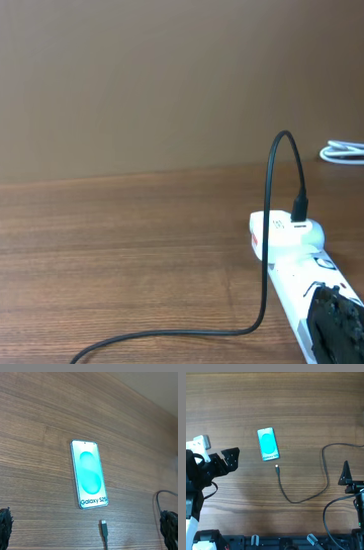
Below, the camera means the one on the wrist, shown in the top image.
Where's the socket at (288,237) relative to the claw, left or right?
Right, I think.
how far do the fingers have to go forward to get to the socket at (288,237)
I need it in inches.
It's 8.1in.
